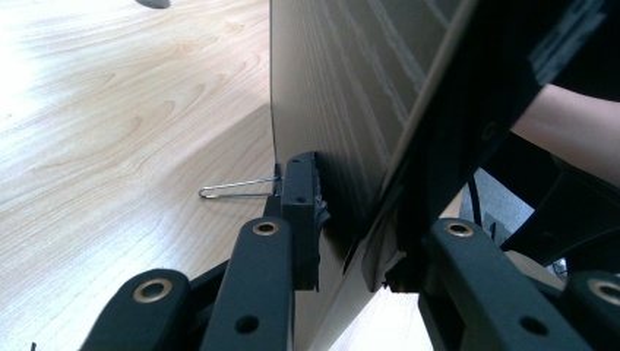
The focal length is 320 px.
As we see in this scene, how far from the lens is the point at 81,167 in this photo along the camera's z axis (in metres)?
0.258

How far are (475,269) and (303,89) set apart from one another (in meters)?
0.139

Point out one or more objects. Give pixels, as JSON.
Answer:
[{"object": "thin wire clip", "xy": [237, 192]}]

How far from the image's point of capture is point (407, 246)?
0.251ft

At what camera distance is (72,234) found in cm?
22.6

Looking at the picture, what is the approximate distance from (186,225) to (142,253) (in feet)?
0.127

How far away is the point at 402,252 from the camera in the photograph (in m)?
0.078

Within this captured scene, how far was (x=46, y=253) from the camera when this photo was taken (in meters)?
0.213

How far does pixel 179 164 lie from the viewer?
0.296m

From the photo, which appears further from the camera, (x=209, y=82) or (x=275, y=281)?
(x=209, y=82)

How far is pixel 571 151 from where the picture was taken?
0.369 metres

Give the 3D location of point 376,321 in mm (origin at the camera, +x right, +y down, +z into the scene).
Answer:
(58, 127, 277)

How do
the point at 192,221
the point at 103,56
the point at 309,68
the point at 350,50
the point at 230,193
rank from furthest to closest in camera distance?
the point at 103,56 → the point at 230,193 → the point at 192,221 → the point at 309,68 → the point at 350,50

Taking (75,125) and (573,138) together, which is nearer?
(75,125)

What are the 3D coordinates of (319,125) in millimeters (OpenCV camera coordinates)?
(4, -20, 127)

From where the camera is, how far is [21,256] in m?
0.207

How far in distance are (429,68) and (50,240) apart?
0.885 ft

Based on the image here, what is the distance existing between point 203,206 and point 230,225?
1.13 inches
